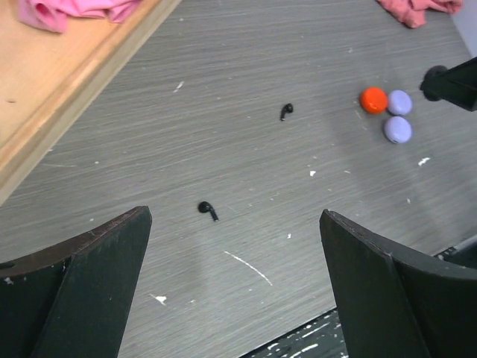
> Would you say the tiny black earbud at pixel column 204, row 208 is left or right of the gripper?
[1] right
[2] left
[2]
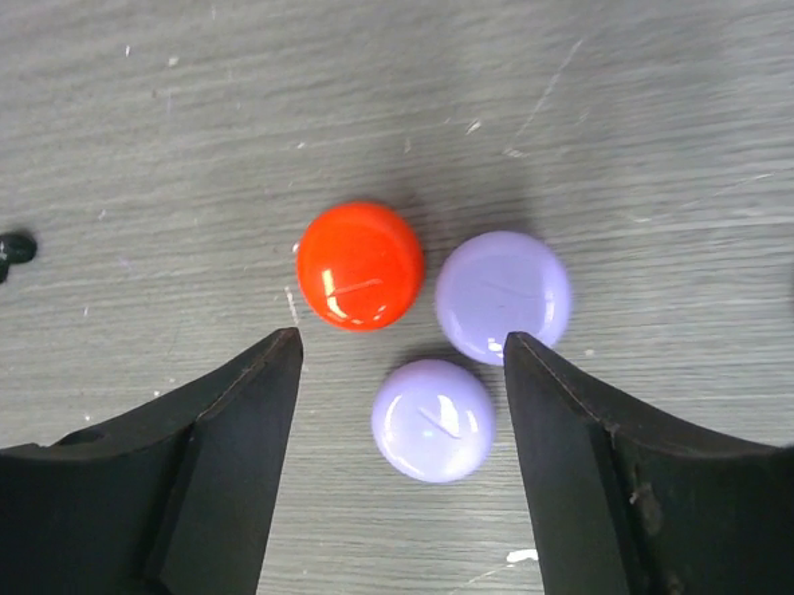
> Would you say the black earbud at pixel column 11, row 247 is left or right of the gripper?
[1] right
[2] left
[2]
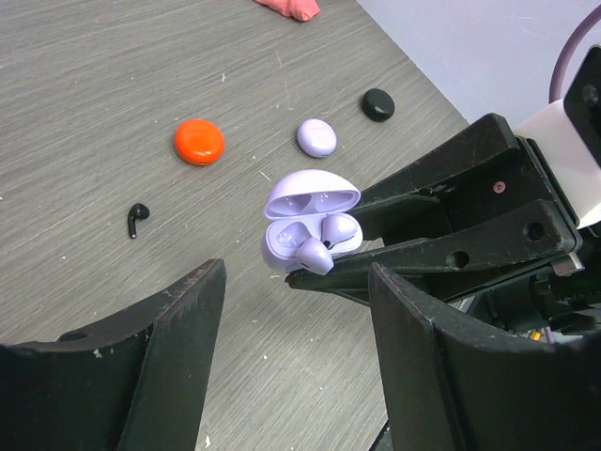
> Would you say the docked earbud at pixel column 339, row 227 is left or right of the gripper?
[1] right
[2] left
[1]
